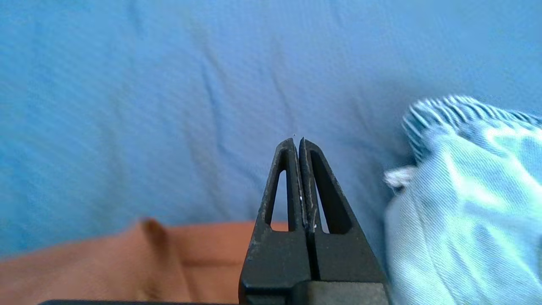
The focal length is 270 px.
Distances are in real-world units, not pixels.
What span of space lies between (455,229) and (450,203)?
0.019 meters

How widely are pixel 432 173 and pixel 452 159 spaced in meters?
0.017

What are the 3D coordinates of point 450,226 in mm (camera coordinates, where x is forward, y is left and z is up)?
(186, -123, -51)

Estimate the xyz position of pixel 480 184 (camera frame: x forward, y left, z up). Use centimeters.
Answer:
(18.7, -14.4, -2.2)

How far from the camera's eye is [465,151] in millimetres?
188

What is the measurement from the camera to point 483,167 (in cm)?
18.7

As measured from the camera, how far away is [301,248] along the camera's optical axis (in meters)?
0.077

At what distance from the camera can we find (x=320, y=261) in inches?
2.81

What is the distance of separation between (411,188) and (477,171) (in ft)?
0.146

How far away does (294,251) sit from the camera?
0.248 ft

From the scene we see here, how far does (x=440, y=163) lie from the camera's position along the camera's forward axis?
7.35 inches

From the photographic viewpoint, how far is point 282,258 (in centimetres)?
7.4

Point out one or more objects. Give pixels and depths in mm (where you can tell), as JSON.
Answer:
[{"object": "shorts", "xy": [127, 263]}, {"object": "jeans", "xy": [465, 203], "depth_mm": 183}]

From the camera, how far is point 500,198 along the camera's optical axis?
0.614 ft

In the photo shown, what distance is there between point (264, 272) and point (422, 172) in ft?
0.537
